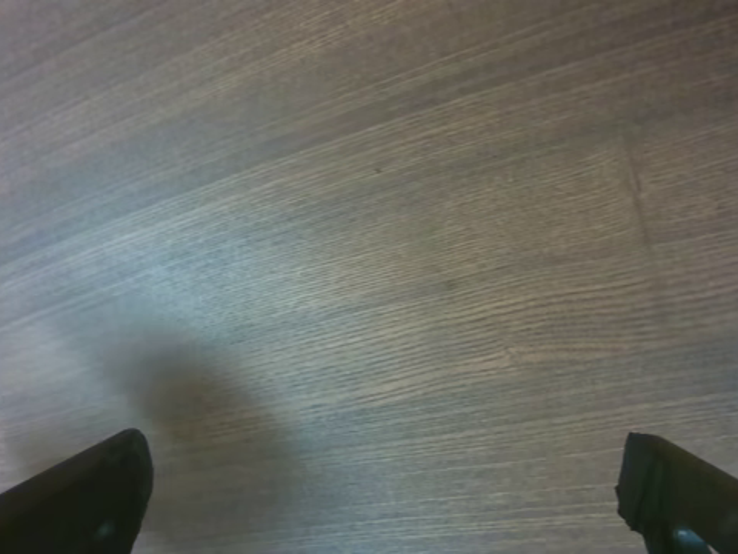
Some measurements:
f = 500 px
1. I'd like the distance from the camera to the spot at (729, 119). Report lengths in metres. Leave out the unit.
0.222
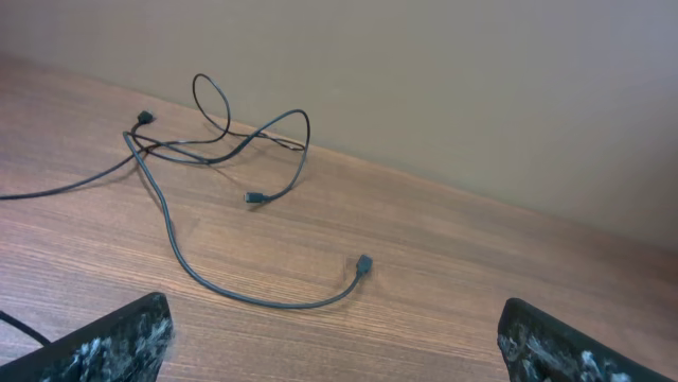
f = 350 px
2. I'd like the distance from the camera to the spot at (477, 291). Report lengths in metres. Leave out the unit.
0.413
